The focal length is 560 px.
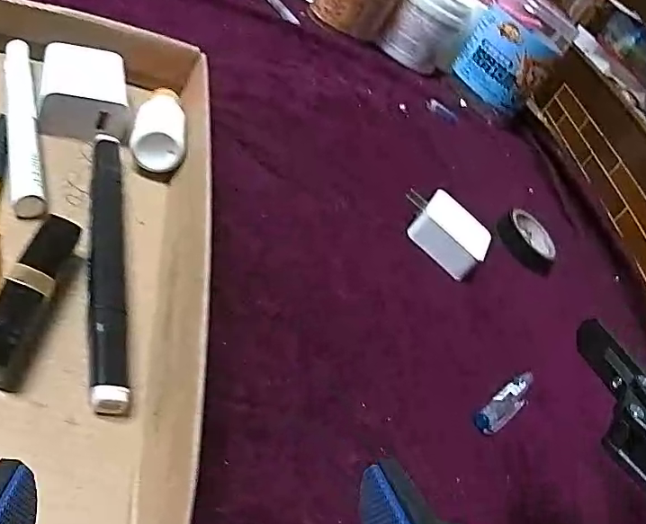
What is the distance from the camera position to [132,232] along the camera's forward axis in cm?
24.1

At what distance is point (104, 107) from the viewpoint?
253 millimetres

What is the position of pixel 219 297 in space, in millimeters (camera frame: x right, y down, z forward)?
(-46, 16, 244)

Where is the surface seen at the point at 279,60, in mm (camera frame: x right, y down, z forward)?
(-30, -171, 448)

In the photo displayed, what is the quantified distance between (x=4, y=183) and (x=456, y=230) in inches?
10.58

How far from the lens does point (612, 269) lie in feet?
1.821

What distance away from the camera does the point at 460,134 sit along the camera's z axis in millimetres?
547

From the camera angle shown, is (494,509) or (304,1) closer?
(494,509)

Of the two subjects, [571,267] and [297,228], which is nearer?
[297,228]

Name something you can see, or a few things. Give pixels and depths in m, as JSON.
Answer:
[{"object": "white charger", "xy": [449, 235], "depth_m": 0.351}, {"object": "small blue tube", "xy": [503, 404], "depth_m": 0.295}, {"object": "black tape roll", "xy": [528, 235], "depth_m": 0.454}]

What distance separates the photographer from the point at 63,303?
19.6 cm

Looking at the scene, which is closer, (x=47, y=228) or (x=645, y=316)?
(x=47, y=228)

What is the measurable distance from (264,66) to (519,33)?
0.304m

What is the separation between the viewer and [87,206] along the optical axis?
0.236 meters

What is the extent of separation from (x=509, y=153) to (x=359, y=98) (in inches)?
8.44

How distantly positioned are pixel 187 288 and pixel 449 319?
0.591 feet

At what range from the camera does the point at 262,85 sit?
401 mm

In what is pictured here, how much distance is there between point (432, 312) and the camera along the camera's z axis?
32.3 cm
